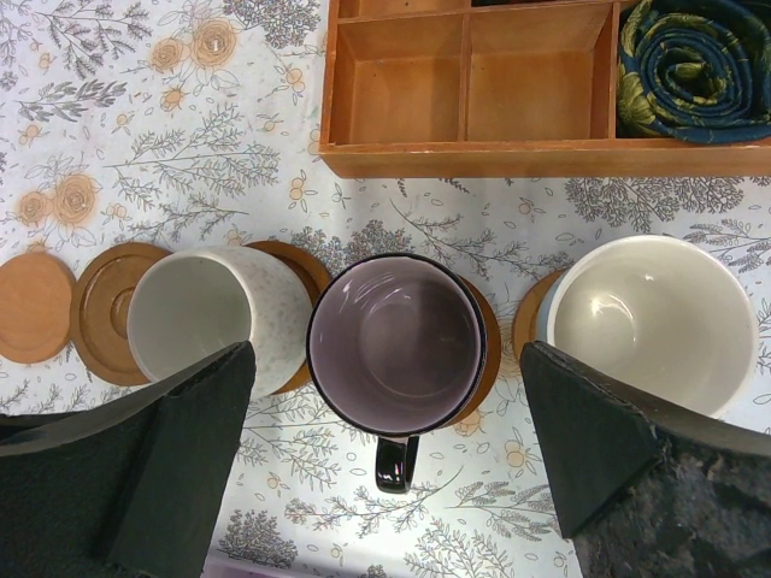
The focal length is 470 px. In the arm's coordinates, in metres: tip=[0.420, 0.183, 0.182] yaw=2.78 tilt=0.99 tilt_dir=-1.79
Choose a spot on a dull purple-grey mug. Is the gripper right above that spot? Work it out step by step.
Dull purple-grey mug: pixel (398, 348)
Spot straight below the gripper: (441, 348)
Offset right in the picture ≈ -0.028 m
Offset up in the picture ≈ 0.000 m
Picture right, in the arm's axes = (cos(yaw), sin(yaw)) = (cos(2.78), sin(2.78)) = (-0.935, 0.354)
Picture up, in the arm's axes = (-sin(yaw), cos(yaw)) = (-0.354, -0.935)
Move = offset right × picture right + offset up × picture up = -0.028 × (-0.935, 0.354) + 0.000 × (-0.354, -0.935) = (0.026, -0.010) m
New position = tip + move = (0.420, 0.183) + (0.026, -0.010) = (0.446, 0.173) m
Length of the move = √(0.026² + (-0.010)²) = 0.028 m
Lined up (within 0.02 m)? 0.028 ≥ 0.02, so no
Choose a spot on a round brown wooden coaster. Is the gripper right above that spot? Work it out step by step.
Round brown wooden coaster: pixel (105, 285)
Spot straight below the gripper: (441, 348)
Offset right in the picture ≈ -0.258 m
Offset up in the picture ≈ 0.047 m
Picture right, in the arm's axes = (cos(yaw), sin(yaw)) = (cos(2.78), sin(2.78)) = (-0.935, 0.354)
Picture up, in the arm's axes = (-sin(yaw), cos(yaw)) = (-0.354, -0.935)
Move = offset right × picture right + offset up × picture up = -0.258 × (-0.935, 0.354) + 0.047 × (-0.354, -0.935) = (0.225, -0.135) m
New position = tip + move = (0.420, 0.183) + (0.225, -0.135) = (0.645, 0.048) m
Length of the move = √(0.225² + (-0.135)²) = 0.262 m
Lined up (within 0.02 m)? 0.262 ≥ 0.02, so no
